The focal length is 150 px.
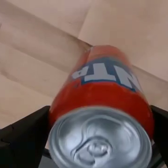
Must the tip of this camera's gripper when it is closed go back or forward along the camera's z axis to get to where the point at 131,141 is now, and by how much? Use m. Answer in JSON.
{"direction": "back", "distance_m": 0.029}

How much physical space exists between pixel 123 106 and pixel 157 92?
131 millimetres

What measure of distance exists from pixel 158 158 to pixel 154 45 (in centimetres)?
15.7

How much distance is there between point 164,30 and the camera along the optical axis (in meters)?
0.159

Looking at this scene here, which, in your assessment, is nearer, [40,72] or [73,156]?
[73,156]

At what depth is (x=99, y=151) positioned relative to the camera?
0.082 meters

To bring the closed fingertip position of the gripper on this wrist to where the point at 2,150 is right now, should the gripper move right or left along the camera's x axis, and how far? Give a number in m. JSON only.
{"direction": "left", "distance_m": 0.042}

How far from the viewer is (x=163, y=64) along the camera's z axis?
174mm

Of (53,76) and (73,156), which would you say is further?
(53,76)

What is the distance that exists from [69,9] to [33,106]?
0.143 m

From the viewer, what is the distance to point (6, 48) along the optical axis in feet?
0.639

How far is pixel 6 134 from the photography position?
2.58 inches

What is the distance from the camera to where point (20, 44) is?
19.0 centimetres

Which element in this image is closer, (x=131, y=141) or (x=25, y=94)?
(x=131, y=141)

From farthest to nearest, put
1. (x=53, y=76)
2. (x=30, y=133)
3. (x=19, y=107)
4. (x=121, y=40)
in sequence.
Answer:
(x=19, y=107) > (x=53, y=76) > (x=121, y=40) > (x=30, y=133)

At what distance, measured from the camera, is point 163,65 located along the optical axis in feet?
0.571

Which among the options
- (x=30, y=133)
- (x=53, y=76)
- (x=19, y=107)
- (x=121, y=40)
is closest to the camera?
(x=30, y=133)

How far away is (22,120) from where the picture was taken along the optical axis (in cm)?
8.0

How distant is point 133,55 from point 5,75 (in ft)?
0.564

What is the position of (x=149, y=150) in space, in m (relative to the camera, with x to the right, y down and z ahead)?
(0.034, 0.035, 0.079)

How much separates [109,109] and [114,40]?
11.5 centimetres

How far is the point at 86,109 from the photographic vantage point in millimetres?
77

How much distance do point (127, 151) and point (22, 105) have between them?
0.188 meters

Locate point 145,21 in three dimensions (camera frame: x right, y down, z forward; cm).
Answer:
(6.5, -6.6, 15.8)

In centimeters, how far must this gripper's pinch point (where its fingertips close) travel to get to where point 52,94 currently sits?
11.9

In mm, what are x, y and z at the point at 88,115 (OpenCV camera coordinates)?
(2, 16, 79)

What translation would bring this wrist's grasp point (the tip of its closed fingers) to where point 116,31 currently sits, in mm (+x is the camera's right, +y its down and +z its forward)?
(24, -77, 58)
